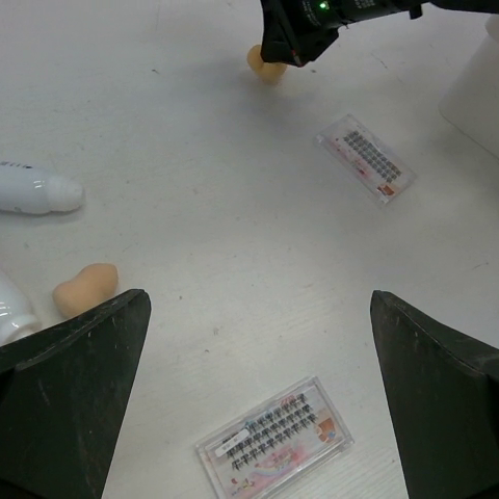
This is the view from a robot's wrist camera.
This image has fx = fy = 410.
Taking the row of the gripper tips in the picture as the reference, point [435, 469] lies below it.
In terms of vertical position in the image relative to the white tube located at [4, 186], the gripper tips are further down.
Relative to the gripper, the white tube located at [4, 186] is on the left.
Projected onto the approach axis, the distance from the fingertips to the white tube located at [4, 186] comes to 188 mm.
